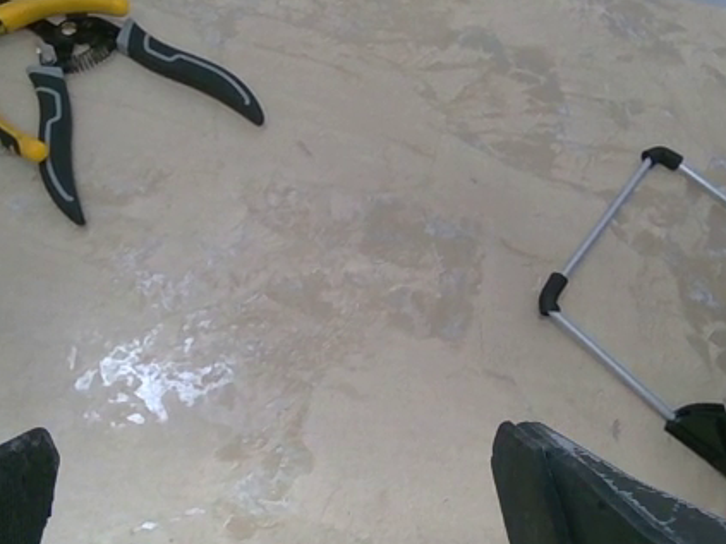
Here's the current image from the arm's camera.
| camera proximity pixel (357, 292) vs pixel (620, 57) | pixel (357, 292) |
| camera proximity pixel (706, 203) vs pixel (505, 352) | pixel (505, 352) |
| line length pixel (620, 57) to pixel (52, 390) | 16.7 inches |
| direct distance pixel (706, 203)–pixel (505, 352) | 7.1 inches |
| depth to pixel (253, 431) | 14.5 inches |
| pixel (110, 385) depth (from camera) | 14.3 inches |
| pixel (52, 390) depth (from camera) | 14.1 inches |
